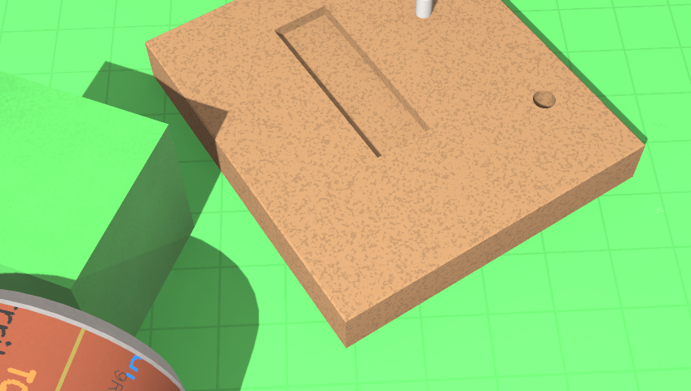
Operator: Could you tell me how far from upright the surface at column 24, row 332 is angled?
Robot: about 79°
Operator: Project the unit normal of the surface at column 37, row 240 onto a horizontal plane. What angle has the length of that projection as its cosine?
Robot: about 90°
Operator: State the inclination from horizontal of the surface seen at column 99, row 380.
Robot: about 41°
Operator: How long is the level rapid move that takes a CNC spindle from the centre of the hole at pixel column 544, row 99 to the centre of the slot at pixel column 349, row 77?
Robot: about 6 centimeters
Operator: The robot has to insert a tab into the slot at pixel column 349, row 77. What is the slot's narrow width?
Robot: about 2 centimeters
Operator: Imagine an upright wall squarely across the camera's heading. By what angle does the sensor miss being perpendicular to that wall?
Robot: about 33°
